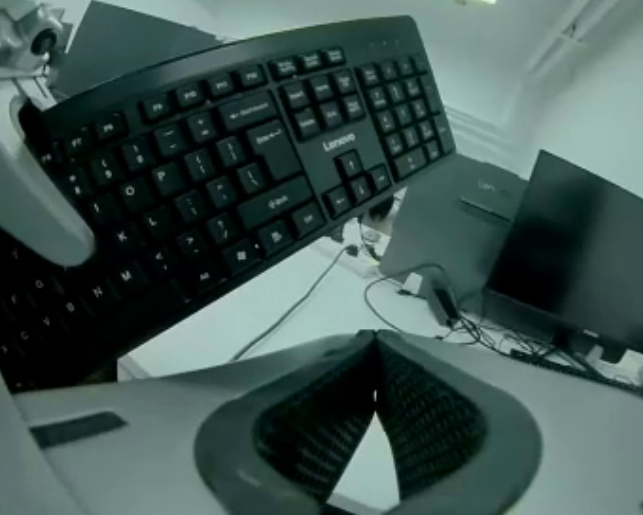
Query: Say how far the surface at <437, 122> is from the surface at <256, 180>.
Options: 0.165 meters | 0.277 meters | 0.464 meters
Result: 0.165 meters
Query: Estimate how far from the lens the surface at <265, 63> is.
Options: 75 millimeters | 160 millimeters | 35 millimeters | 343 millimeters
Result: 160 millimeters
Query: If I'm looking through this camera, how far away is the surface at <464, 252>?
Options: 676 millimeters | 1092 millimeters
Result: 676 millimeters
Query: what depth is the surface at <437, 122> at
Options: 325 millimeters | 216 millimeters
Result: 216 millimeters
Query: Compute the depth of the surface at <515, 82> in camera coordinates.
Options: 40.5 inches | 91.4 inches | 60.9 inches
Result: 91.4 inches
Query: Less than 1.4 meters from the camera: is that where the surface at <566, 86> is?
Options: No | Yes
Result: No
